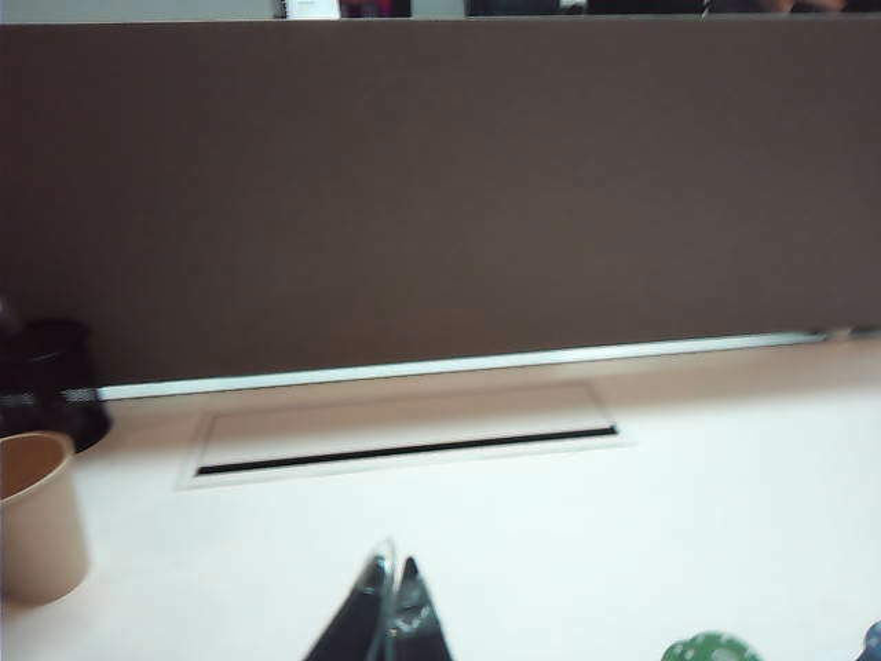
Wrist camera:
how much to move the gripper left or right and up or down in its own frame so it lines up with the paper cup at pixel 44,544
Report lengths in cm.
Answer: Move 25.0cm left and 22.9cm down.
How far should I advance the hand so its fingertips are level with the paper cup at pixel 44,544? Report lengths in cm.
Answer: 21.3cm.
